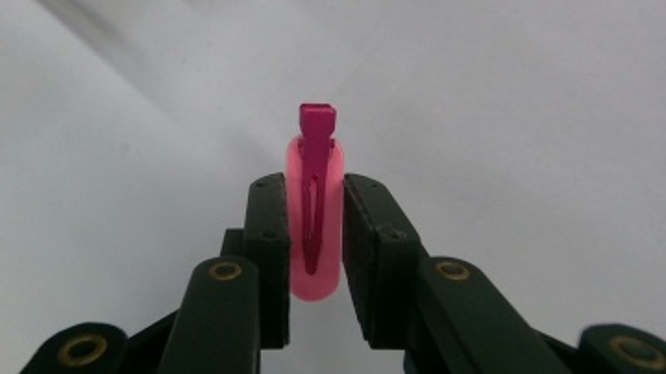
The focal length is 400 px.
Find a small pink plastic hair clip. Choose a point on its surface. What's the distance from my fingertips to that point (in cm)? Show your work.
Where the fingertips would meet: at (314, 210), depth ≈ 11.2 cm
Small pink plastic hair clip: at (313, 156), depth ≈ 9.8 cm
Ahead = object depth - fingertip depth = 9.8 - 11.2 = -1.4 cm
Right of the fingertips ≈ -0.1 cm
Down from the fingertips ≈ -1.4 cm
Straight-line distance = √(ahead² + right² + down²) = √((-1.4)² + (-0.1)² + (-1.4)²) = 2.0 cm
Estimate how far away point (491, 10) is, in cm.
14.8
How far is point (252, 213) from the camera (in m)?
0.086
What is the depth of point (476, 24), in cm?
14.8
